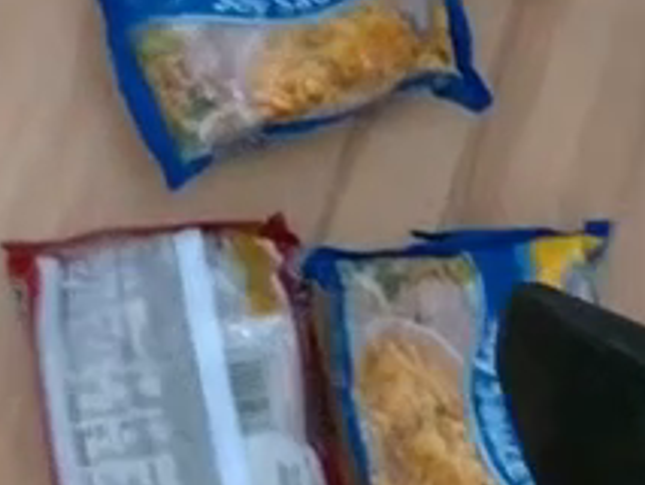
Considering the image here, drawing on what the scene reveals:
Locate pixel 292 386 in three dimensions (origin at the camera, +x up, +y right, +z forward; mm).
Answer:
(-50, -12, 349)

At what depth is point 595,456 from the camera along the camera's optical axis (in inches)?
3.83

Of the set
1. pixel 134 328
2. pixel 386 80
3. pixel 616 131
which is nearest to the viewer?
pixel 134 328

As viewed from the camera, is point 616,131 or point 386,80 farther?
point 616,131

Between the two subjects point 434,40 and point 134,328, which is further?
point 434,40

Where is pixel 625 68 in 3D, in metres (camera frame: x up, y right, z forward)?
(0.075, 0.125, 0.443)

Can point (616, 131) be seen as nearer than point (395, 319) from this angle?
No

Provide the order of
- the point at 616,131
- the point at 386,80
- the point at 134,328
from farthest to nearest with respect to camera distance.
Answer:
the point at 616,131
the point at 386,80
the point at 134,328

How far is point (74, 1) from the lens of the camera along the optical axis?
37.2 centimetres

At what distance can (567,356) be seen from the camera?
10.0 centimetres

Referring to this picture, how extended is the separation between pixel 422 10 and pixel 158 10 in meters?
0.105

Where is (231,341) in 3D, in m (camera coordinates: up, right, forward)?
(-0.034, -0.033, 0.344)

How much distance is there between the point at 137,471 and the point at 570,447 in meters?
0.250

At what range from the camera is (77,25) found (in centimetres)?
37.2

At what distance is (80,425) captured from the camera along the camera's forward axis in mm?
328

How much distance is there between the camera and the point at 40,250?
348 millimetres

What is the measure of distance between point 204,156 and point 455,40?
0.373ft

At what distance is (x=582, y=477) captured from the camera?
0.328 ft

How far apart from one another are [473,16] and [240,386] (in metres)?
0.190

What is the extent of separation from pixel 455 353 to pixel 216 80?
0.128 metres

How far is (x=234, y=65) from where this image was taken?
0.358 m

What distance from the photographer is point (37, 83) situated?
0.364 meters

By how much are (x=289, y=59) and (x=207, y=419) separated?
133 millimetres
